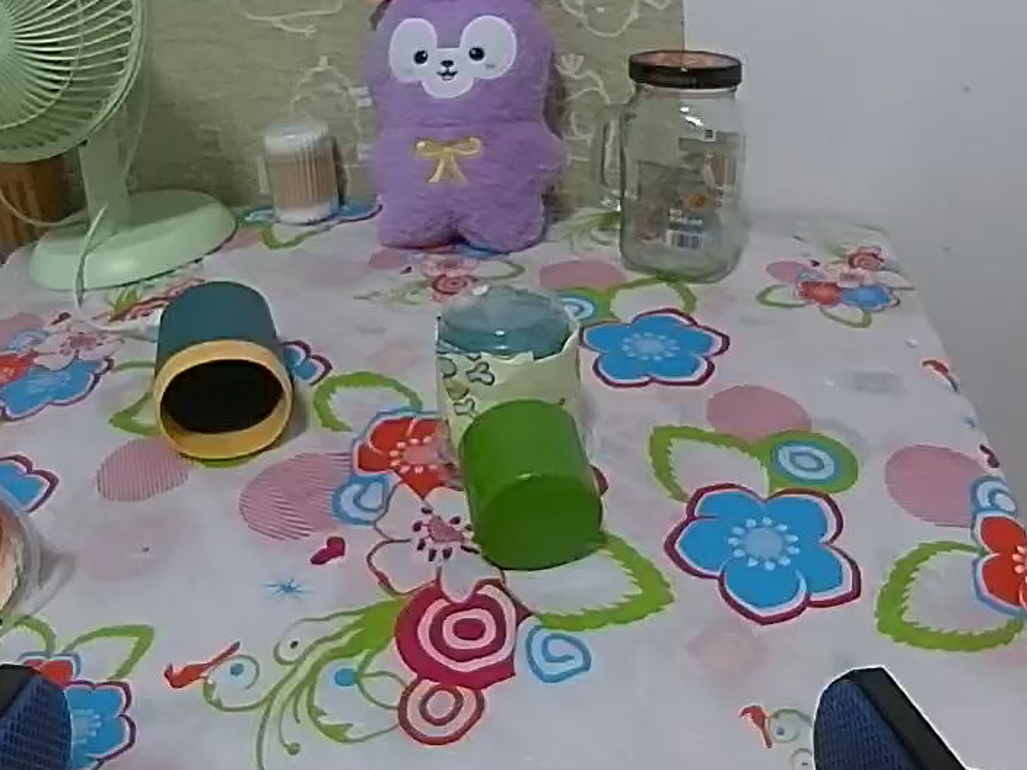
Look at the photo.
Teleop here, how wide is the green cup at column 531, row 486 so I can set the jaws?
About 4.7 cm.
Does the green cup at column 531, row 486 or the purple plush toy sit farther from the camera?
My answer is the purple plush toy.
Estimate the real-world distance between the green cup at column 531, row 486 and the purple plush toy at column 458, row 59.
Somewhere around 37.5 cm.
